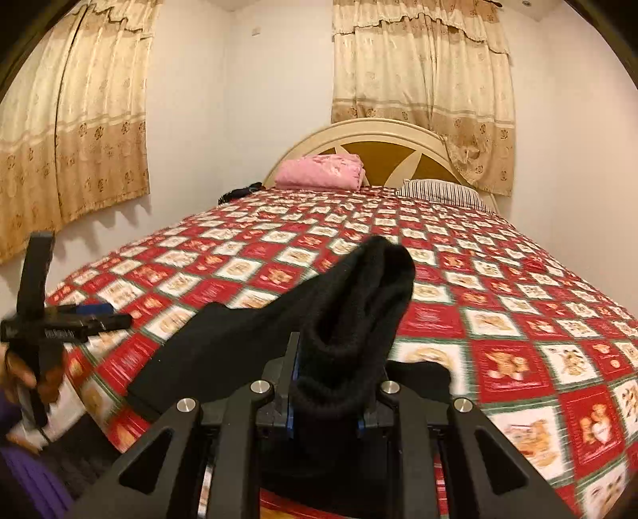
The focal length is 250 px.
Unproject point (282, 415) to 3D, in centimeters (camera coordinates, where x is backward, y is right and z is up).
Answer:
(-6.1, -1.1, -4.0)

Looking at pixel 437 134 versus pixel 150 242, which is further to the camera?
pixel 437 134

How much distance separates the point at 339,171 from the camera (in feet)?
4.717

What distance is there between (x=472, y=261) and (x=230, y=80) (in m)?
2.464

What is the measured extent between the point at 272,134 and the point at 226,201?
701mm

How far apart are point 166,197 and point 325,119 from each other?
137.2 centimetres

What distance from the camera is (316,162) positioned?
1.492 meters

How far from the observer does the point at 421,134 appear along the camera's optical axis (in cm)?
144.9

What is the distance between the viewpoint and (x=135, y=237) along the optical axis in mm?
1333

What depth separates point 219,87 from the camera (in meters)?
1.655

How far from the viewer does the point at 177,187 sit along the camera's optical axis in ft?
5.301

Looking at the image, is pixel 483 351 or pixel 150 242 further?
pixel 150 242

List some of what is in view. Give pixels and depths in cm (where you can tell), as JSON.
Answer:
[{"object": "folded pink blanket", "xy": [319, 171], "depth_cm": 144.9}, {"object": "black pants", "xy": [351, 304]}, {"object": "cream headboard", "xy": [383, 131], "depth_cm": 152.9}, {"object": "striped pillow", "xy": [443, 191], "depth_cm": 131.5}]

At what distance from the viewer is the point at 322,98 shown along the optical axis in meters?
1.583

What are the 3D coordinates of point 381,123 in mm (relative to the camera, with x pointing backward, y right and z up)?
(-1508, 438, 1106)

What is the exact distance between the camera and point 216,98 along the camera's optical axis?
1.677 meters

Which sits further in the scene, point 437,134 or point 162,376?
point 437,134

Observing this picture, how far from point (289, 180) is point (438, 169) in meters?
1.058
